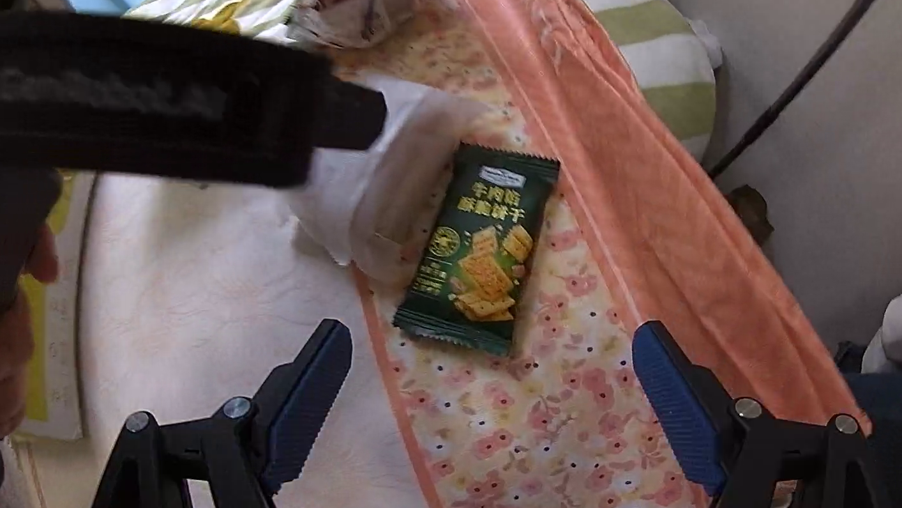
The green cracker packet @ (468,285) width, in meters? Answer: 0.043 m.
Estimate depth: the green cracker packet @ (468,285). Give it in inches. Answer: 6.2 in.
